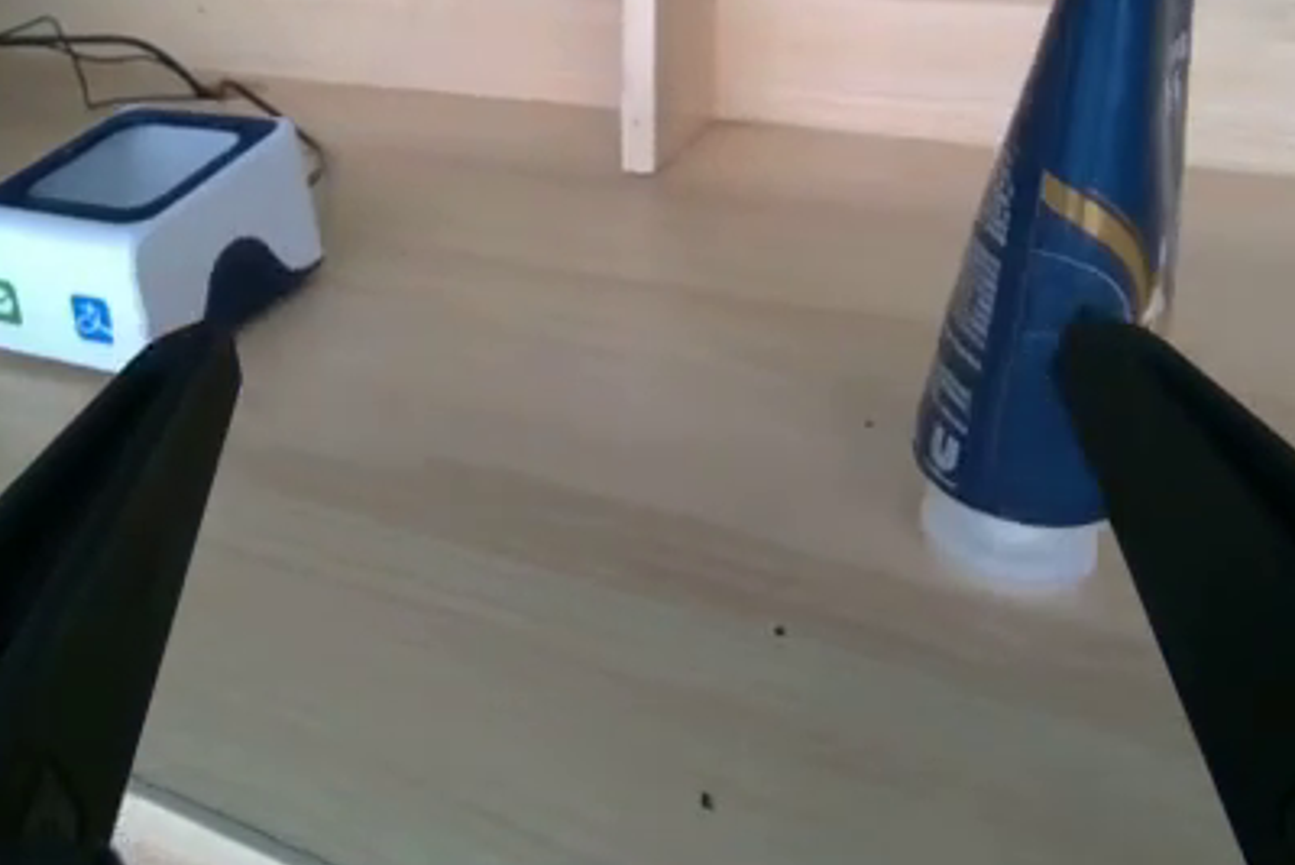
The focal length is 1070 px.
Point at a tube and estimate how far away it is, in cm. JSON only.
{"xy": [1050, 260], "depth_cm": 22.3}
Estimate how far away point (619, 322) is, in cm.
42.7
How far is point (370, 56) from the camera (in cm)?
72.6
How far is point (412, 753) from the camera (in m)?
0.248
